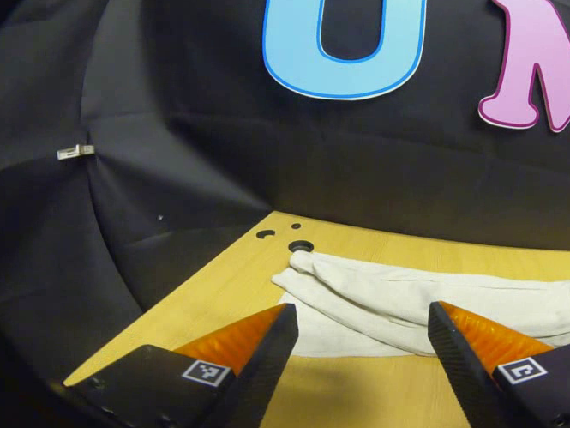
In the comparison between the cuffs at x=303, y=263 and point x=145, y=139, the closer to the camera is the cuffs at x=303, y=263.
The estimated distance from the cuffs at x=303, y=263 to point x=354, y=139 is 28.0 centimetres.
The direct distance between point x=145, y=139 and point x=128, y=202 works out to 19.2 centimetres.
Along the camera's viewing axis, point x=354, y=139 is 48.1 centimetres out.
